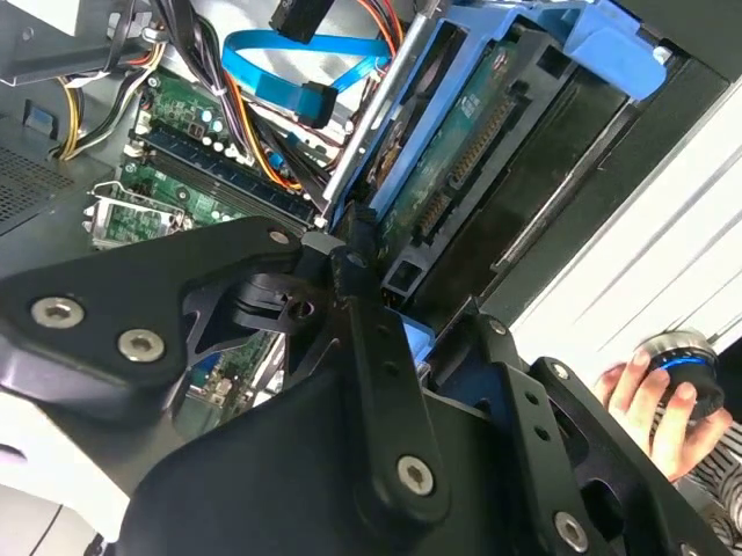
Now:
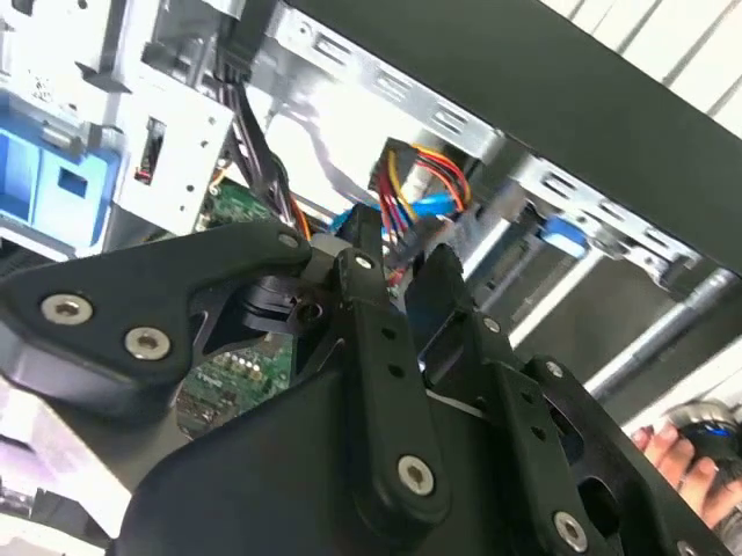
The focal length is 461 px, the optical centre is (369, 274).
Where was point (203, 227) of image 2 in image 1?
[145, 130]
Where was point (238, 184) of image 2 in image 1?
[180, 77]
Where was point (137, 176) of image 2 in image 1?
out of view
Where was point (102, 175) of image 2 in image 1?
out of view
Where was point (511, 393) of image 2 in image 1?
on the gripper
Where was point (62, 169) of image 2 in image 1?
out of view
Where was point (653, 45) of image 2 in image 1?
out of view
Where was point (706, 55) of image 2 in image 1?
out of view
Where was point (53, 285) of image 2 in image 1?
on the gripper
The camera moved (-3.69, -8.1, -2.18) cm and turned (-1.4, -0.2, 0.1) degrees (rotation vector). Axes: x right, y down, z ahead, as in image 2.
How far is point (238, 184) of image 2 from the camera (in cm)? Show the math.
In image 1: (180, 77)
Lens distortion: small
With the camera's turn undone = (180, 77) rotated by (1.4, 0.2, -0.1) degrees = (179, 64)
Parallax in y = 64 - 184 = -120 px
Pixels from centre = 64 - 274 = -210 px
Depth = (focal length * move down - pixels from centre * move ahead) / parallax = (461 * (-8.1) - (-210) * (-2.18)) / (-120) = (-3734.1 - 457.8) / (-120) = -4191.9 / (-120) = 34.9 cm
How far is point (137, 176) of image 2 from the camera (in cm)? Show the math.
In image 1: out of view, so can't triangulate
Estimated depth ≈ 18.2 cm
